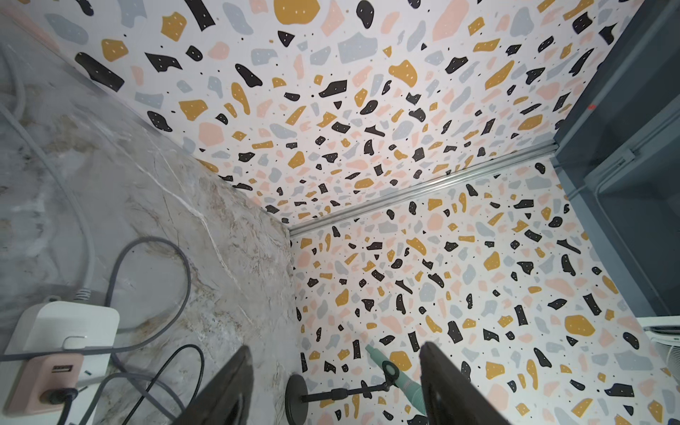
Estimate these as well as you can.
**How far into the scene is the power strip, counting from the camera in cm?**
24.5 cm.

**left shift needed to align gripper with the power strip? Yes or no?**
Yes.

